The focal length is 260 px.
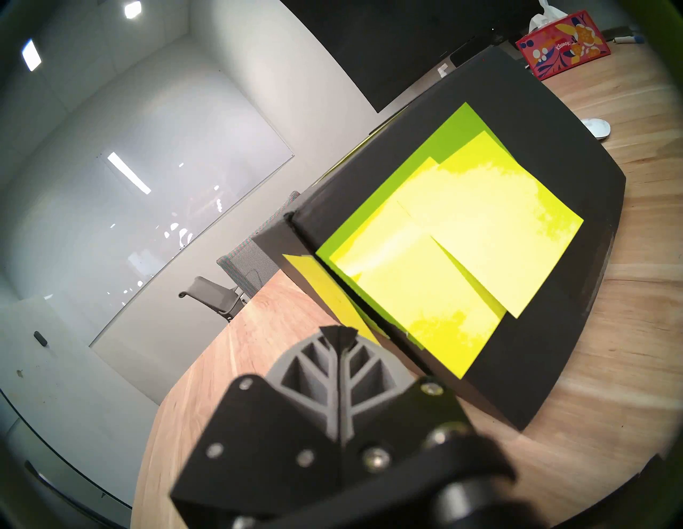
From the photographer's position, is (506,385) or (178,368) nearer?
(506,385)

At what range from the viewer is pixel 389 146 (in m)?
0.128

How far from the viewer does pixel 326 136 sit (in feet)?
7.184

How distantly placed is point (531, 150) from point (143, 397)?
2.899m

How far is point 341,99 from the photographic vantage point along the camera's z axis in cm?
176.3

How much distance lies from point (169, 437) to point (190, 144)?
8.716 ft

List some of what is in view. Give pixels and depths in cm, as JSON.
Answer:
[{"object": "sticky notes", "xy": [442, 255], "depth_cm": 11.4}]

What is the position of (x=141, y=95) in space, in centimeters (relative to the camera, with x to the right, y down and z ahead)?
(-194.2, -163.8, 209.6)

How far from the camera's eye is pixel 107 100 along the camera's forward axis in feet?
6.397

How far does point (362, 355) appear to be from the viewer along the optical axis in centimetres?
10.0

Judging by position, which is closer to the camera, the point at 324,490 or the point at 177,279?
the point at 324,490

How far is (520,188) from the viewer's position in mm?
128

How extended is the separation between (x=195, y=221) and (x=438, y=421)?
2741 millimetres

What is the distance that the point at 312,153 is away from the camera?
252.1 centimetres

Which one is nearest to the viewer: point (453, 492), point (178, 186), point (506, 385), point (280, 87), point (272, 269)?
point (453, 492)

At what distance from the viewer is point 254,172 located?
259.5 centimetres

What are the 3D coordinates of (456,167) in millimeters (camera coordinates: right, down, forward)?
(60, -49, 129)

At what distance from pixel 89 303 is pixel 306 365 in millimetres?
2946
